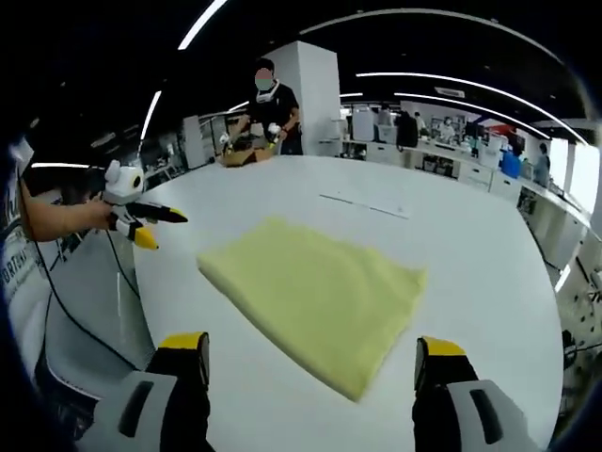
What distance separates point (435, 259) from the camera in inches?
12.72

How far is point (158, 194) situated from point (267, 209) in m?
0.998

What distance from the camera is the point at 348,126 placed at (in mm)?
2324

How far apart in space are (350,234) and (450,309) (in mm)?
250

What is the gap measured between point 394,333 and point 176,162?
587.1cm

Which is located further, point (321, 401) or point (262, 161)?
point (262, 161)

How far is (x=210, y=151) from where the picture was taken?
4.711 metres

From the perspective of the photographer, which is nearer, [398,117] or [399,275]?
[399,275]

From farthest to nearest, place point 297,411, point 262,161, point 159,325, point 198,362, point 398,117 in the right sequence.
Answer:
point 398,117
point 262,161
point 159,325
point 297,411
point 198,362

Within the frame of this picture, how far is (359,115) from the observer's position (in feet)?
6.835

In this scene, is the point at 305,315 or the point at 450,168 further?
the point at 450,168

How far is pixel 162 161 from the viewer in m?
3.884

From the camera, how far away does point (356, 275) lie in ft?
0.939

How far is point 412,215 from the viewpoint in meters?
0.474

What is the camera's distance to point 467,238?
0.361 m

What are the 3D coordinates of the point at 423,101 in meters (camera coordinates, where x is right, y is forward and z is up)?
(3.346, 3.993, 4.167)

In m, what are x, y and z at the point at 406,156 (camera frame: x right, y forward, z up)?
(1.228, 2.128, 1.095)

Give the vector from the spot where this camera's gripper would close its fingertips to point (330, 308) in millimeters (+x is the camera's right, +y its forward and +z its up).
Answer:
(17, 121, -28)

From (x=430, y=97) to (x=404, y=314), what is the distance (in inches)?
257.74

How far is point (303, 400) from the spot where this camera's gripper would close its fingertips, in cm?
10.9

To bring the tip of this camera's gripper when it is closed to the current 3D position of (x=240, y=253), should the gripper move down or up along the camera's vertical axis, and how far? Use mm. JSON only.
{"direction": "up", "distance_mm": 36}

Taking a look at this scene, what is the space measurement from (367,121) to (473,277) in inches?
96.06

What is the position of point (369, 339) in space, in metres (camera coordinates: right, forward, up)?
(0.069, 0.204, -0.110)

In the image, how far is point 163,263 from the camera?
1.245 feet

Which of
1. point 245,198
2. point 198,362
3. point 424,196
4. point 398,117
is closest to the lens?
point 198,362

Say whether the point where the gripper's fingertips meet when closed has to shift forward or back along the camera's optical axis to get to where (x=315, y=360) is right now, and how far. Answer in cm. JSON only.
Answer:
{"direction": "forward", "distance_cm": 6.8}

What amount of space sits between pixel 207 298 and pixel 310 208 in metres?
0.359
